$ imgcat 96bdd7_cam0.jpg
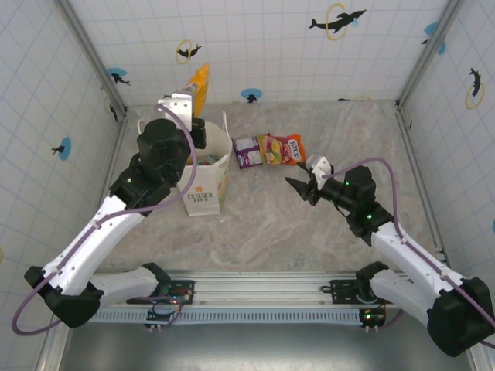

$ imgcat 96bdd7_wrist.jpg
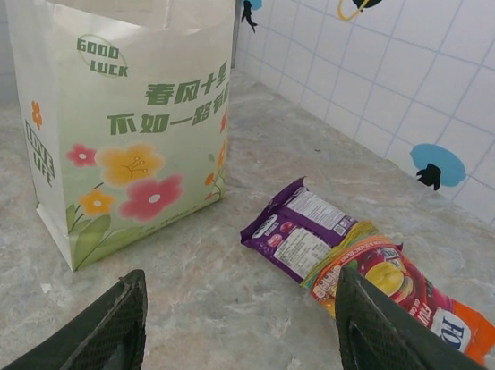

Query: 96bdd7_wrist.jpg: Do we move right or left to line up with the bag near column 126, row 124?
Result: left
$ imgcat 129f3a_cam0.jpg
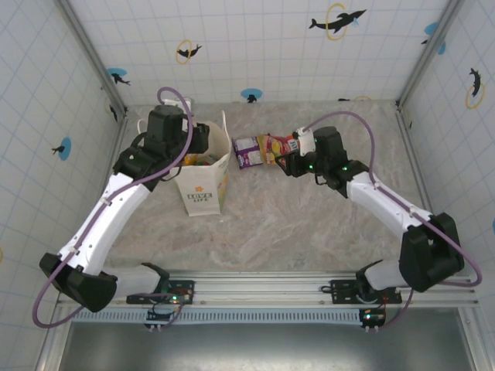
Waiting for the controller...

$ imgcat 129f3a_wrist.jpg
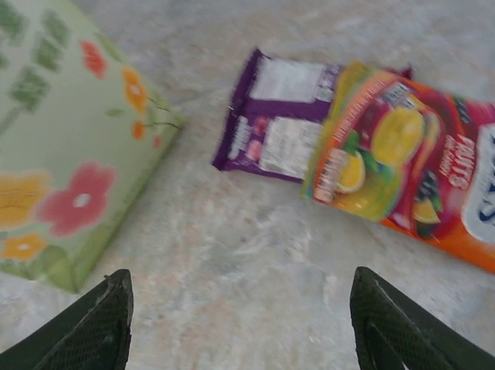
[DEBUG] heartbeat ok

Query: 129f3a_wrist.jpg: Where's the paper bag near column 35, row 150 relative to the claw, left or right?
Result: left
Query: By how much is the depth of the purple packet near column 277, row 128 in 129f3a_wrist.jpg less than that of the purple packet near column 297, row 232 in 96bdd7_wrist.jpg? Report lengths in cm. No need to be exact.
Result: 9 cm
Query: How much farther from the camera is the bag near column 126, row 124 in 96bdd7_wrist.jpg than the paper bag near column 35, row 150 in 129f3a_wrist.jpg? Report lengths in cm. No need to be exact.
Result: 5 cm
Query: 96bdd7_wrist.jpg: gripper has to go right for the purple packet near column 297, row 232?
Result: yes
